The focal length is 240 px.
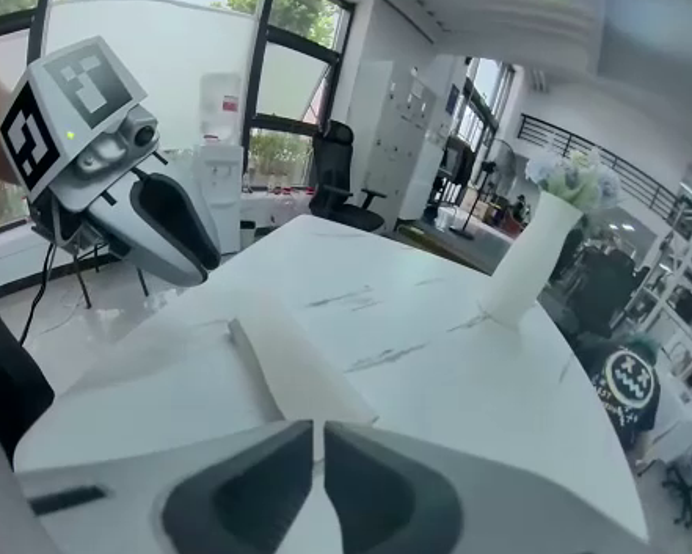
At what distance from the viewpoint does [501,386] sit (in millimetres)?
263

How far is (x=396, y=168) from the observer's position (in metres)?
2.616

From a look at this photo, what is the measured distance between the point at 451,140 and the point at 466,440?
14.550 feet

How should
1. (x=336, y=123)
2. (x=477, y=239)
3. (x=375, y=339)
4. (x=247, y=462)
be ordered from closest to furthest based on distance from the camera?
(x=247, y=462) → (x=375, y=339) → (x=336, y=123) → (x=477, y=239)

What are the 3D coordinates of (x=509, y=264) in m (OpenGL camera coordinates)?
(0.294, 0.028, -0.388)

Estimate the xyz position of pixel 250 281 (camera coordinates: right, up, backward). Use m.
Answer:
(-0.139, -0.005, -0.326)

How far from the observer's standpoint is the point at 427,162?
2.958 metres

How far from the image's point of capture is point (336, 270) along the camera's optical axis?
411mm

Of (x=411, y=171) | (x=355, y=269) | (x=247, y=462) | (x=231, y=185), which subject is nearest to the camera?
(x=247, y=462)

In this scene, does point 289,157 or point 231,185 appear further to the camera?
point 289,157

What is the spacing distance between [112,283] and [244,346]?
1.909 meters

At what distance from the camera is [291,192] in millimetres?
2407

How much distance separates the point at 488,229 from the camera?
500.1 centimetres

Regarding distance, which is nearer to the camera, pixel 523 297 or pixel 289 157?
pixel 523 297

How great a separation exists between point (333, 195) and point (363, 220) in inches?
12.75

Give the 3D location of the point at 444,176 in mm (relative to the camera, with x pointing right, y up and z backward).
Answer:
(1615, 1652, -3663)

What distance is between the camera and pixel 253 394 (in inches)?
7.13

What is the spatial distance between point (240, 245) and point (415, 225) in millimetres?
2372

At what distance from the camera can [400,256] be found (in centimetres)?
54.6

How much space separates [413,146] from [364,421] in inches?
119.59

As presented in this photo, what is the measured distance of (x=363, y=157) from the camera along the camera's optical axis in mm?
2300

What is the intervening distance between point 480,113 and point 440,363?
5.846 meters

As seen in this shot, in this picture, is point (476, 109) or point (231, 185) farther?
point (476, 109)
